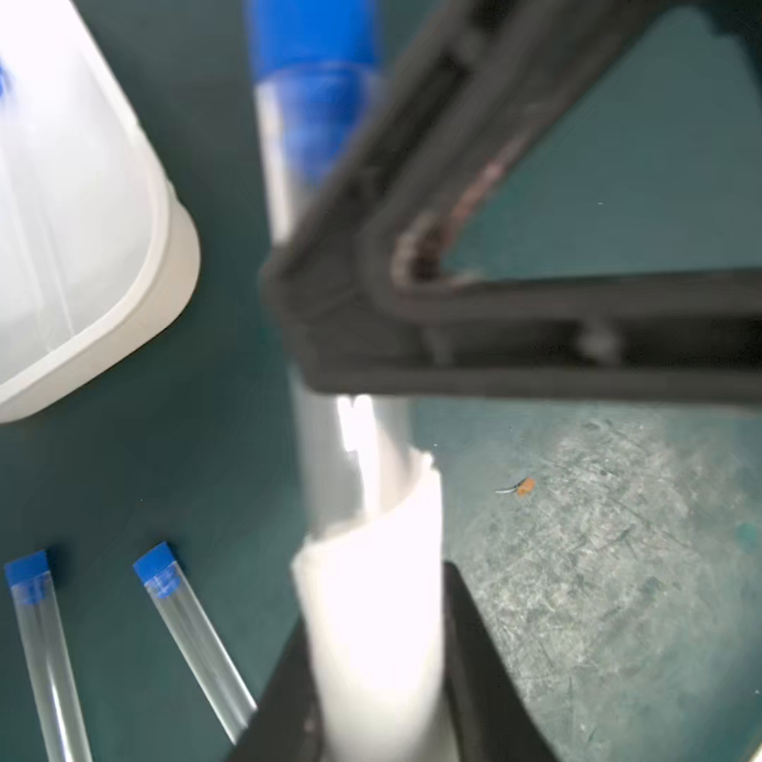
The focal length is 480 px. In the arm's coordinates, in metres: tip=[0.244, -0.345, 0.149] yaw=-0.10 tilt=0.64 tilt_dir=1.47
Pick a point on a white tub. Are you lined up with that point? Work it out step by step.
White tub: at (171, 252)
Going straight down, the gripper lands at: (388, 599)
Offset right in the picture ~ -0.088 m
Offset up in the picture ~ 0.096 m
Picture right, in the arm's axes = (cos(yaw), sin(yaw)) = (cos(-0.10), sin(-0.10)) = (0.995, -0.100)
Picture up, in the arm's axes = (-sin(yaw), cos(yaw)) = (0.100, 0.995)
Move = offset right * picture right + offset up * picture up = -0.088 * (0.995, -0.100) + 0.096 * (0.100, 0.995) = (-0.078, 0.104) m
Target = tip + move = (0.244, -0.345) + (-0.078, 0.104) = (0.166, -0.241) m
Length of the move = sqrt((-0.078)**2 + 0.104**2) = 0.130 m
Lined up (within 0.02 m)? 0.130 >= 0.02, so no
